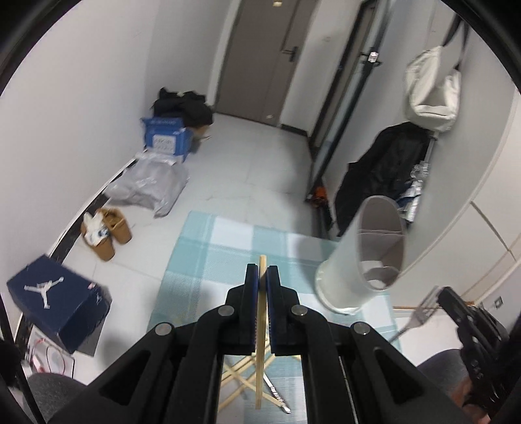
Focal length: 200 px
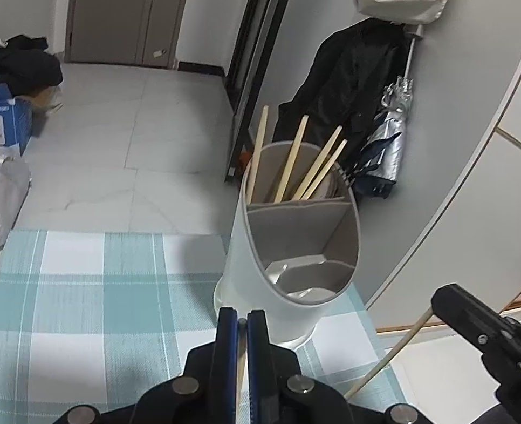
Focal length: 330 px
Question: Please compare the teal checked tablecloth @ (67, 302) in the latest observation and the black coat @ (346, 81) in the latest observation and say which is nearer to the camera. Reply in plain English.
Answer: It looks like the teal checked tablecloth is nearer.

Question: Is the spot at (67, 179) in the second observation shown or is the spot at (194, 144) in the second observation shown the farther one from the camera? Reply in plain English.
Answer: The spot at (194, 144) in the second observation shown.

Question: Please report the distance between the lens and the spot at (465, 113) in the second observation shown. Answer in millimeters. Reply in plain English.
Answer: 435 mm from the camera.

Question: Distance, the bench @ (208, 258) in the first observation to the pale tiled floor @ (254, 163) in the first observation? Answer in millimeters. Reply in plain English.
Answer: roughly 1261 mm

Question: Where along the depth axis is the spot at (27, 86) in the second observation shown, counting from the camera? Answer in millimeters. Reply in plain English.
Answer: 931 mm from the camera.

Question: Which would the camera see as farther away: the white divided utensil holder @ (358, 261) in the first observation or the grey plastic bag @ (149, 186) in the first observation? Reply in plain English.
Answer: Looks like the grey plastic bag.

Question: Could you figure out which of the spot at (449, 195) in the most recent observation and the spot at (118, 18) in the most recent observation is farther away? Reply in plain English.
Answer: That would be the spot at (118, 18) in the most recent observation.

